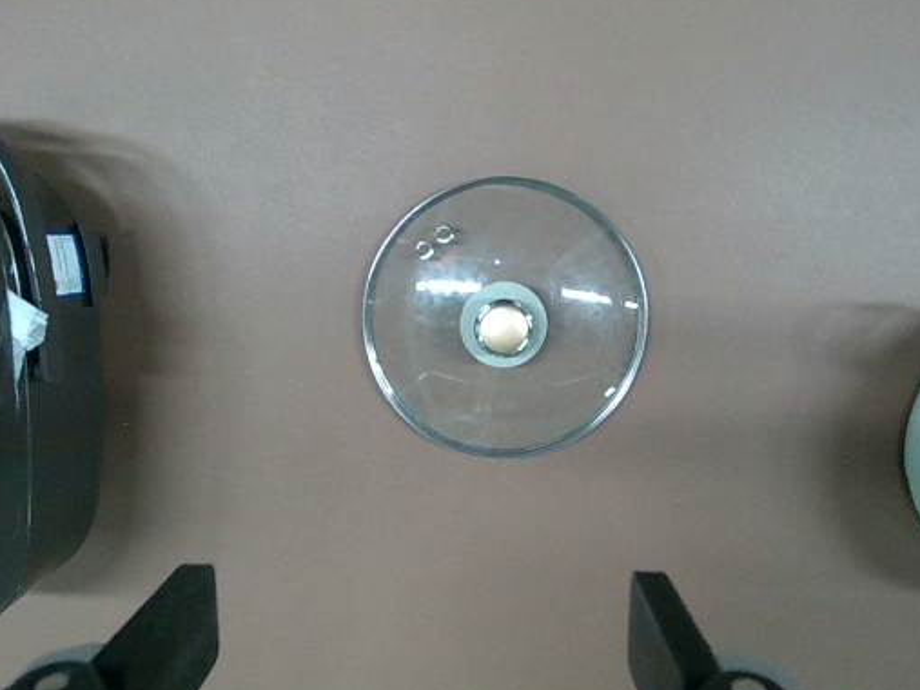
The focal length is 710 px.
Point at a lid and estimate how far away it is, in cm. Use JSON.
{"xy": [505, 309], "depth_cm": 54.9}
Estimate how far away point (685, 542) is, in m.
0.631
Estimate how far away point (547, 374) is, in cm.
61.1
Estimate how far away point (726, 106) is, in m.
0.576
